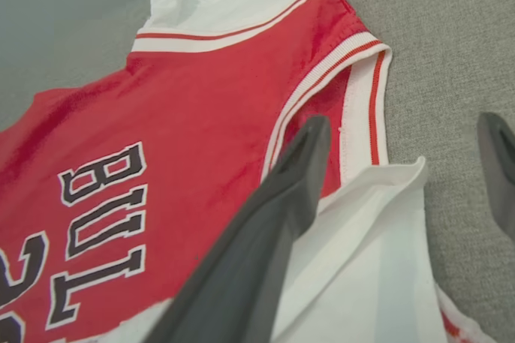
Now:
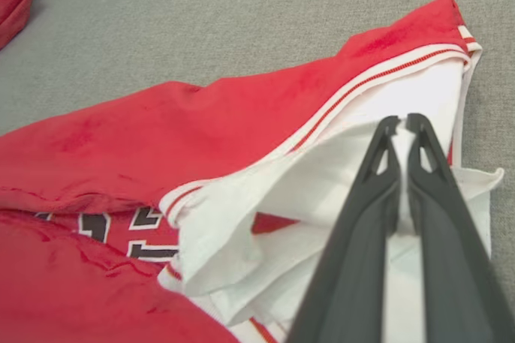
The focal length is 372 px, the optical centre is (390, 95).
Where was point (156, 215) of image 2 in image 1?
[72, 305]
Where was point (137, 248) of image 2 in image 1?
out of view
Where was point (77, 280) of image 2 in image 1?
out of view
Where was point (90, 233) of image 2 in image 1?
out of view
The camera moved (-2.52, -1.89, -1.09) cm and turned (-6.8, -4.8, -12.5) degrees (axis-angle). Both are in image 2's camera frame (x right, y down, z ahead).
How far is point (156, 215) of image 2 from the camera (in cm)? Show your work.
Same point in image 1: (72, 305)
Lens distortion: too large to triangulate
Depth by eye ≈ 19.7 cm
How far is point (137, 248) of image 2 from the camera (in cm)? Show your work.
Same point in image 1: out of view, so can't triangulate
Depth by eye ≈ 19.3 cm
